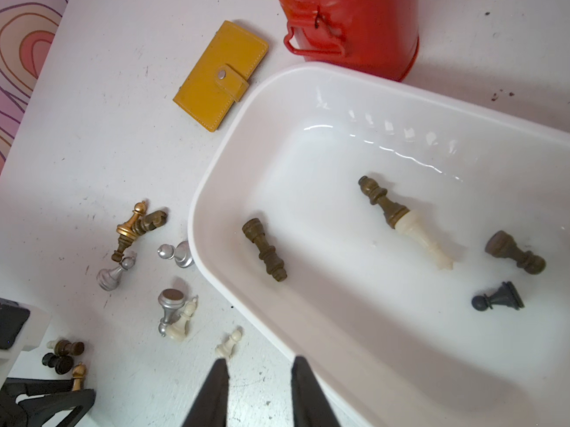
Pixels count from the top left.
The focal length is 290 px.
From the camera, how far is the box at pixel 250,127? Round it.
25 centimetres.
For alignment with the box at pixel 250,127, how much vertical motion in the tool frame does the gripper need? Round it.
3 centimetres up.
Left/right offset of the box at pixel 250,127 with respect to the end effector? Round it.
1 centimetre to the left.
